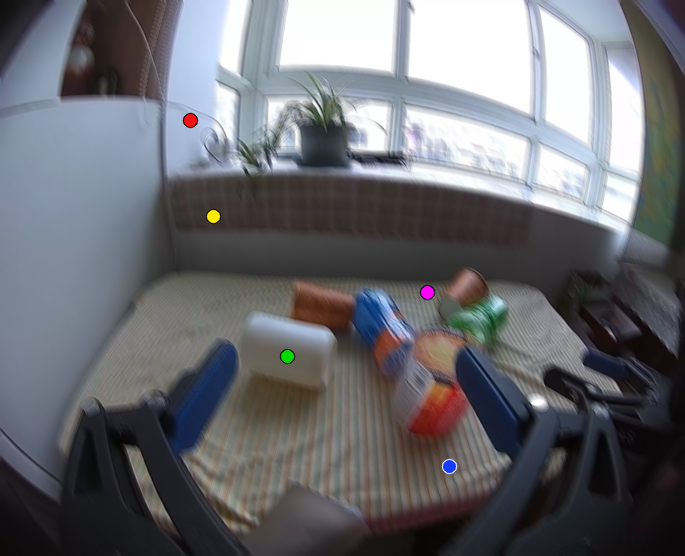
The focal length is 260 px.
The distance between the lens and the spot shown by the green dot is 26.0 cm.
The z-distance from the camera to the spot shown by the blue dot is 19.6 cm.
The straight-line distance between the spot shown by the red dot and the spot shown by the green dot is 67.5 cm.
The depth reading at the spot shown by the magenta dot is 49.7 cm.
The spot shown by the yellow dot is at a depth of 54.6 cm.
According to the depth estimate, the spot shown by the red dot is 53.9 cm from the camera.
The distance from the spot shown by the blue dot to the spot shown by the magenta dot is 34.4 cm.
